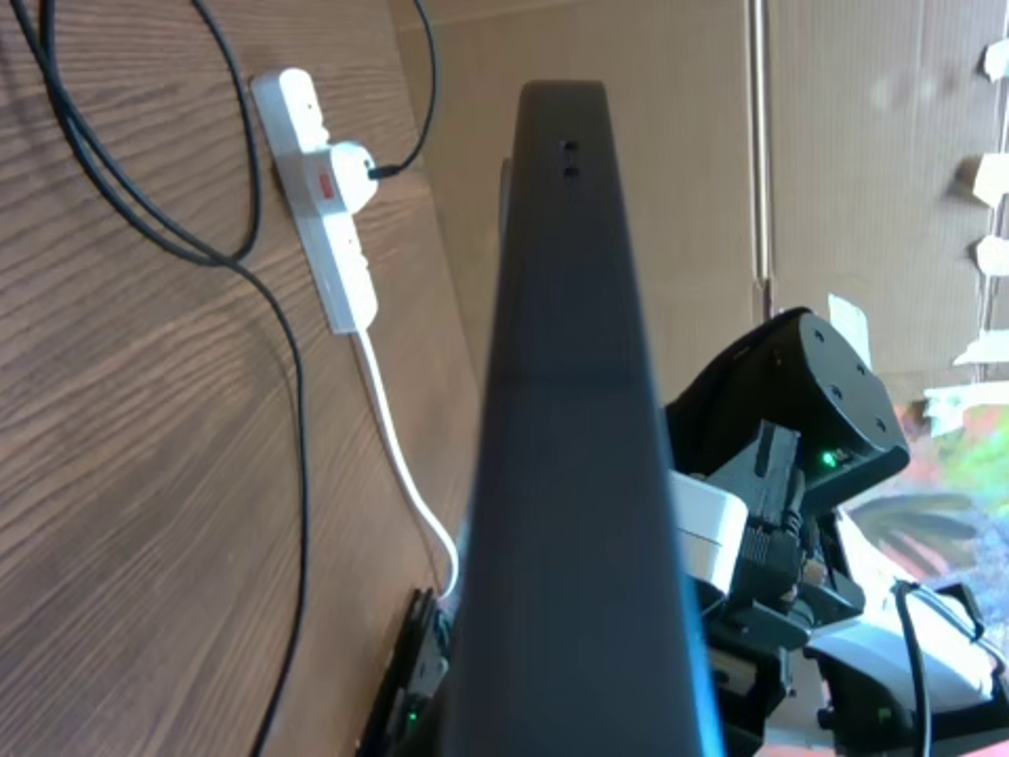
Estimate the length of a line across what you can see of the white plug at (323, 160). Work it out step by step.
True size: about 20.5 cm
Opposite edges: (293, 69), (375, 317)
Apparent size = sqrt((375 - 293)^2 + (317 - 69)^2) = 261 px
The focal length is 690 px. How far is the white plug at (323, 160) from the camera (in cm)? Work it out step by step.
Depth = focal length * true size / apparent size = 690 * 20.5 / 261 = 54.2 cm
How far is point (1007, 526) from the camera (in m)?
1.14
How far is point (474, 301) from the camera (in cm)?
98.5
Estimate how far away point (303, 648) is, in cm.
47.8
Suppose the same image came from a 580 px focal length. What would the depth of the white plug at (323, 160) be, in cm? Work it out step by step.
Depth = focal length * true size / apparent size = 580 * 20.5 / 261 = 45.6 cm
